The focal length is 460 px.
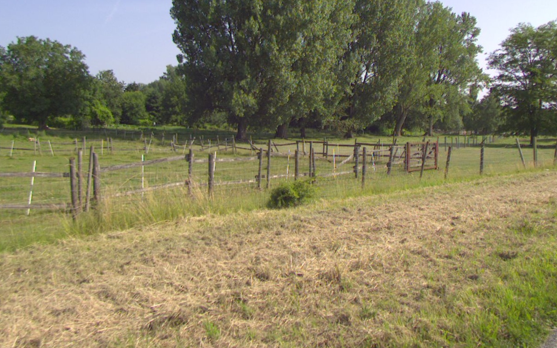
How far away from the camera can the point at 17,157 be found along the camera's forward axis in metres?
32.9

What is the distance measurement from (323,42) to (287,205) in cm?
5652

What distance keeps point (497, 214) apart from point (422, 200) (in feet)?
10.2

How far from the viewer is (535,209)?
8.88 metres

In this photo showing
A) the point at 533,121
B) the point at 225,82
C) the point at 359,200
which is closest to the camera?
the point at 359,200

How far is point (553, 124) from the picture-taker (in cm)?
6686

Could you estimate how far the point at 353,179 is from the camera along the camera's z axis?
19276 mm

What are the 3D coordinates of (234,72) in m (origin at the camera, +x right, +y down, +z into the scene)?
(-5.98, -13.01, 60.19)

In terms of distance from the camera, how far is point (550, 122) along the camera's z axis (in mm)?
78659

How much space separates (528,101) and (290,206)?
65.2m

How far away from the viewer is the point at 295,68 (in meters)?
68.8

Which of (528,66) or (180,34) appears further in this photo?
(528,66)

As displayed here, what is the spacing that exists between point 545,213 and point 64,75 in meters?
80.7

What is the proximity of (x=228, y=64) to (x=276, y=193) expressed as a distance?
161 feet

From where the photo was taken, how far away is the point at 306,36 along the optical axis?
72984mm

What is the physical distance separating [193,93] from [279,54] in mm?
14819

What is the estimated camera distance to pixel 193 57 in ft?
206

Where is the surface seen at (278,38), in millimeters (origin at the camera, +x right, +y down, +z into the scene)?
(-58, -19548, 67783)

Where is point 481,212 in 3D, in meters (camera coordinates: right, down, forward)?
(3.56, 0.63, 8.42)

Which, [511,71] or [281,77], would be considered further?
[511,71]

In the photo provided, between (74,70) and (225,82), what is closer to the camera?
(225,82)

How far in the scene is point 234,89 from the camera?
56.8m

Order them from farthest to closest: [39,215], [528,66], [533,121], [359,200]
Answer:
[533,121]
[528,66]
[359,200]
[39,215]
